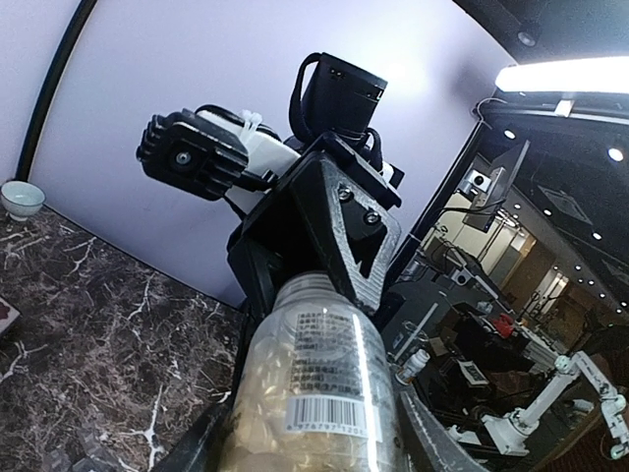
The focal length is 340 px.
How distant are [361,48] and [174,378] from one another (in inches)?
30.05

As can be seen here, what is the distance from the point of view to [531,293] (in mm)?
4612

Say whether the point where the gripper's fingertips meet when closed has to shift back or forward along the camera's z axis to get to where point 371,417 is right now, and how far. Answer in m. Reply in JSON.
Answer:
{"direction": "back", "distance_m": 0.020}

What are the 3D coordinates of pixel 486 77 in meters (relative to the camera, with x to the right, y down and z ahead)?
(0.453, -0.403, 0.701)

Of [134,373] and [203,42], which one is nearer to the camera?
[134,373]

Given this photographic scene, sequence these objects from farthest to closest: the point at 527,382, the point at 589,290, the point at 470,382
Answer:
the point at 589,290, the point at 527,382, the point at 470,382

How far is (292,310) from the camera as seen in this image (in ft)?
0.356

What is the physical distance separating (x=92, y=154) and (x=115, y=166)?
75 mm

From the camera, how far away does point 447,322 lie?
3.514 metres

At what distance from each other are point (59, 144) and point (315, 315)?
2.980 feet

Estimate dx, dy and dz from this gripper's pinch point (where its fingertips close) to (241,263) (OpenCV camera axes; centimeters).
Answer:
(-3.8, -4.0, 9.2)

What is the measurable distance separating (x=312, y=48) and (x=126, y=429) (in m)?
0.789

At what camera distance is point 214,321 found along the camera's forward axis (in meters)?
0.707

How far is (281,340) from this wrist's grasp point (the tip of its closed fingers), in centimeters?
2.6

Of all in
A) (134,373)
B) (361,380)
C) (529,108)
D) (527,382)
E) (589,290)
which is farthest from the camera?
(589,290)

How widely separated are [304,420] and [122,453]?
423mm

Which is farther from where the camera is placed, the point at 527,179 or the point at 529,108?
the point at 527,179

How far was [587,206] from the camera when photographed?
360.9 centimetres

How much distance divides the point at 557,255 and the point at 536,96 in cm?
554.9

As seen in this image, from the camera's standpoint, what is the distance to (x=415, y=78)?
0.701 m

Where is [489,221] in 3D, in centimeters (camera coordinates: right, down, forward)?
(37.7, -3.2, 62.1)

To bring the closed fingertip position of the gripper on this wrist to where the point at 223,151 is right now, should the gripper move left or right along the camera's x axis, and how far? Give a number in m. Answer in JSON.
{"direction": "left", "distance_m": 0.044}

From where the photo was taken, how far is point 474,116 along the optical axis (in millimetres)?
738

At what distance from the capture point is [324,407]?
0.072 m

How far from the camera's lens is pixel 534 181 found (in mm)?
4263

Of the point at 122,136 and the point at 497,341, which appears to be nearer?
the point at 122,136

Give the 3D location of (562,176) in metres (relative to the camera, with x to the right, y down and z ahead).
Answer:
(3.613, -0.858, 3.744)
